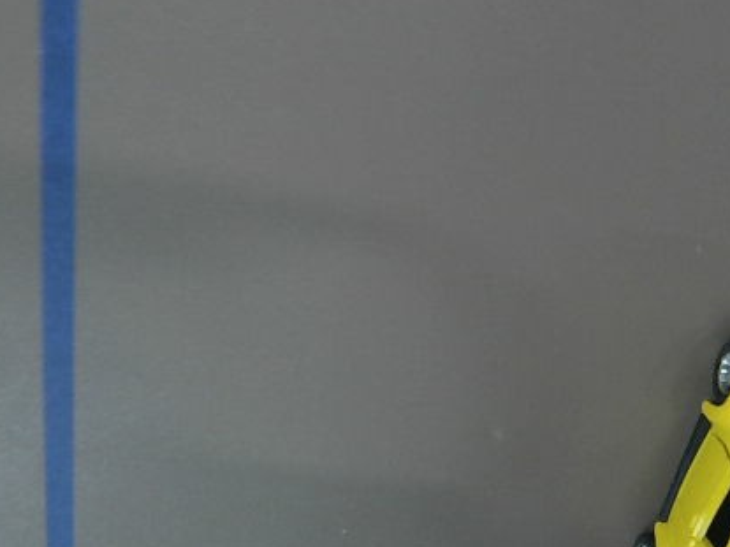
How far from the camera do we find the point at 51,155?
0.737 feet

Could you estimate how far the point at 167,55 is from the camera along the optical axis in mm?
209

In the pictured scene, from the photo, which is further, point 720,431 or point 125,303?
point 125,303

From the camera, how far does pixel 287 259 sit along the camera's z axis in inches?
9.05

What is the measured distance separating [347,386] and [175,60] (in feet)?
0.34

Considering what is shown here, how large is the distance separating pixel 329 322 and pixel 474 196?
0.06 m

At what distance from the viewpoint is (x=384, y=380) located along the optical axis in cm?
24.3

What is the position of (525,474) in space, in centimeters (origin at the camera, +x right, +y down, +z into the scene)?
(4.9, 6.2, 25.2)

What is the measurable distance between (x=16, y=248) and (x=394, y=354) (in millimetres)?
116

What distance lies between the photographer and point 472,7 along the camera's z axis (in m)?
0.20

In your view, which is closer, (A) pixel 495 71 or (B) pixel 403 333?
(A) pixel 495 71

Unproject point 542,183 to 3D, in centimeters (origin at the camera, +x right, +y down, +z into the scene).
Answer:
(4.6, -2.3, 21.3)

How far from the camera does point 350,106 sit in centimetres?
20.9

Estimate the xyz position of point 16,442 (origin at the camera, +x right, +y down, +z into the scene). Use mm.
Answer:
(-117, 57, 270)

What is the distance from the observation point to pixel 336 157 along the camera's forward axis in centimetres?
21.6

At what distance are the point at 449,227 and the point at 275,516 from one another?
118mm

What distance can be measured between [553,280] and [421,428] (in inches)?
2.44

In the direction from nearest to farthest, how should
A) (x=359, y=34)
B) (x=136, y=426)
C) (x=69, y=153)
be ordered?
(x=359, y=34) → (x=69, y=153) → (x=136, y=426)

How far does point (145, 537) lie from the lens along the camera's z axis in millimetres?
281

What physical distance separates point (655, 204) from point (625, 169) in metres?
0.01

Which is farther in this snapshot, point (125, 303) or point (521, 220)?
point (125, 303)

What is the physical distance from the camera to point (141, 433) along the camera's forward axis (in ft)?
0.86

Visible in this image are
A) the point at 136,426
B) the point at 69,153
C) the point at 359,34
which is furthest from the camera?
the point at 136,426
